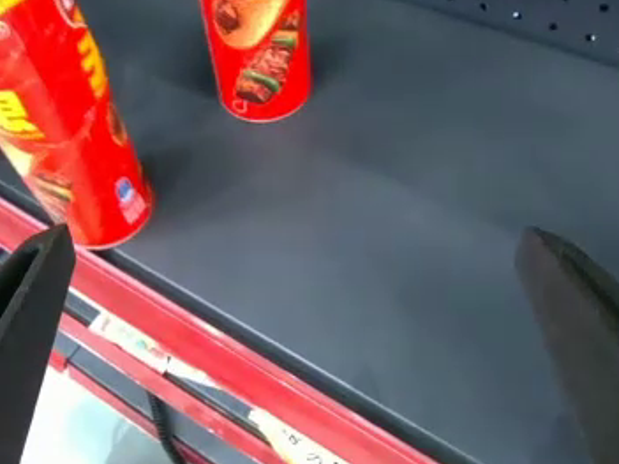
What's the z-distance of pixel [127, 120] from the camera? Tell me briefly.
The depth is 16.1 inches.
How far is pixel [80, 44] from me, looking through this camera? Tell me briefly.
9.6 inches or so.
How far into the scene is pixel [212, 196], counting from the camera? Tell me briefly.
Approximately 14.5 inches.
How far does the camera sit from pixel [325, 426]? Tell me briefly.
Pixel [325, 426] sits about 12.1 inches away.
From where this photo was taken, how far away is pixel [491, 411]? Tell me briefly.
The depth is 11.4 inches.
Give the depth of pixel [554, 212] relative to the camera. Tell me briefly.
Depth: 13.9 inches.
